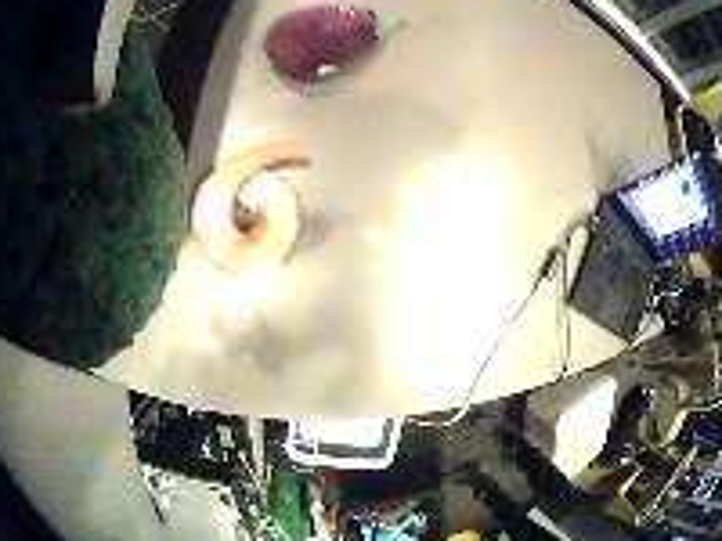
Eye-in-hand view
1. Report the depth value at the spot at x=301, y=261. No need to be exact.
About 34 cm.
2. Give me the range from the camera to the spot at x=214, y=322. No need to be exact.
About 33 cm.
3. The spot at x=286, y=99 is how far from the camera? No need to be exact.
About 30 cm.
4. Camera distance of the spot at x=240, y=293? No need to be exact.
About 33 cm.
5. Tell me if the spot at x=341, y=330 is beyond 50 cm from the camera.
No.
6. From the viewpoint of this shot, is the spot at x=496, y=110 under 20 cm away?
No.
